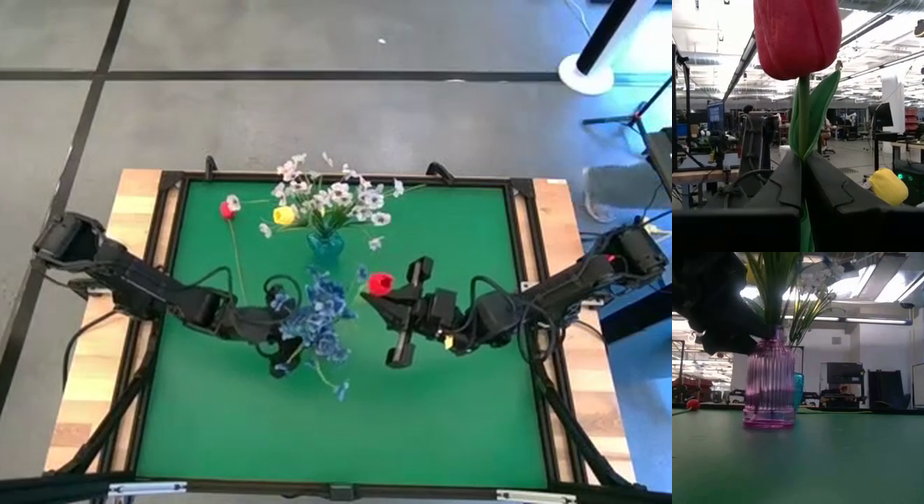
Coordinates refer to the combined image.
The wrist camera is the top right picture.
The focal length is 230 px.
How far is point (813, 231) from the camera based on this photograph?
0.257ft

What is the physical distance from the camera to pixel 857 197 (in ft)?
0.216

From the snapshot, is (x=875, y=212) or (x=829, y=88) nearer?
(x=875, y=212)

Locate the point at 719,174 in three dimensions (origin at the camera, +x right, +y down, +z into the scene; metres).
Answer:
(-0.638, 0.393, 1.781)

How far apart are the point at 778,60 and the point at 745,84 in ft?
17.394

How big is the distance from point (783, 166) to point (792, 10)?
0.193ft

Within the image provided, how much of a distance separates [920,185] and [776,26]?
12.282ft

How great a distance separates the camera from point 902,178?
3609 millimetres

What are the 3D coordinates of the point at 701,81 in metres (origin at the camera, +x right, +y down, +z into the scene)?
(-2.323, -1.062, 5.207)

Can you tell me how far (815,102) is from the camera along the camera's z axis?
0.101 meters

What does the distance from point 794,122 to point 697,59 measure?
18.586 feet

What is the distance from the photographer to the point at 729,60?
203.88 inches

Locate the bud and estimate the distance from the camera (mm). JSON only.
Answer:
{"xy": [796, 35], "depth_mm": 86}

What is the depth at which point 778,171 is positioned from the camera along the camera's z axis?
0.081 metres

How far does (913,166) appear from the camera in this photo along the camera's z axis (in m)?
3.617

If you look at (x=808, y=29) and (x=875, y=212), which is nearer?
(x=875, y=212)

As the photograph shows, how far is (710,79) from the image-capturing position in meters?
5.234
